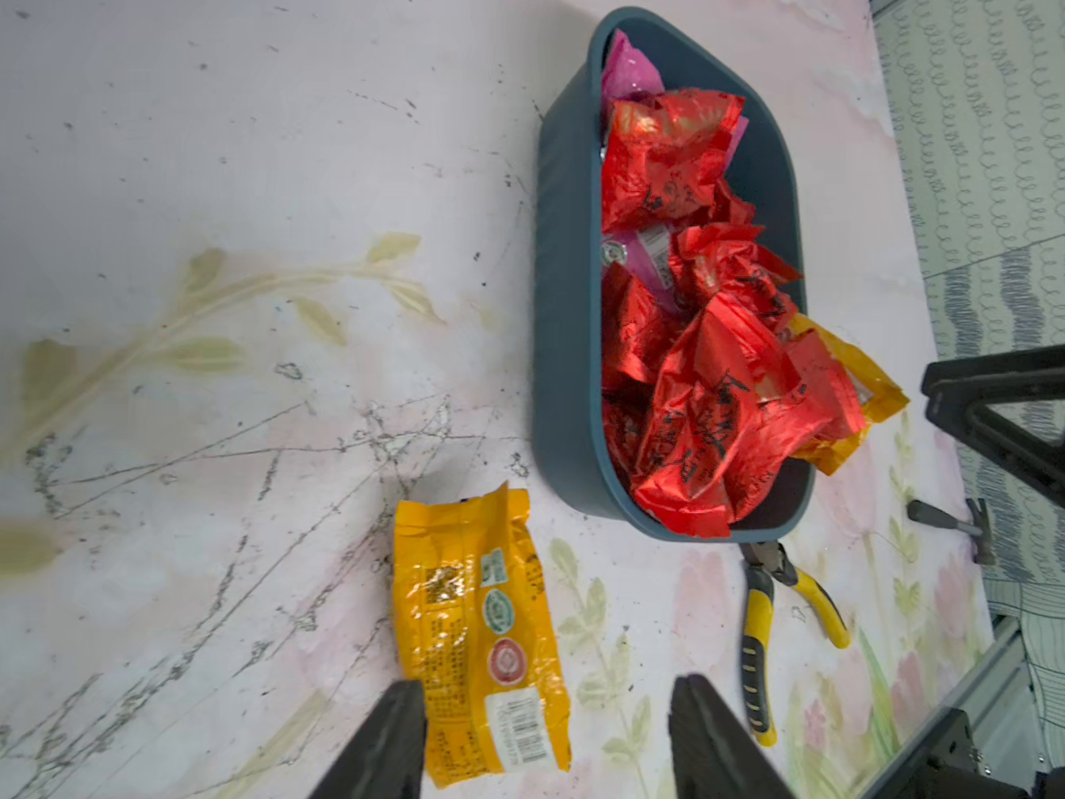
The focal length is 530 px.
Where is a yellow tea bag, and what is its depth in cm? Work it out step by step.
Position in the image: (480, 633)
Endpoints: (399, 654), (552, 623)
Size in the image = √((552 − 399)² + (654 − 623)²) = 156 px
True size ≈ 5.8 cm
Distance = focal length × true size / size in the image = 530 × 5.8 / 156 = 19.7 cm
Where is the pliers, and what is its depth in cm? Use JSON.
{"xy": [762, 650], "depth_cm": 32.9}
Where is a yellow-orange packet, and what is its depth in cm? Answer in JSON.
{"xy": [867, 387], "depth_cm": 26.3}
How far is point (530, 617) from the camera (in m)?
0.20
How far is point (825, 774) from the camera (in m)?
0.37
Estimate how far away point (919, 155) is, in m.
0.67
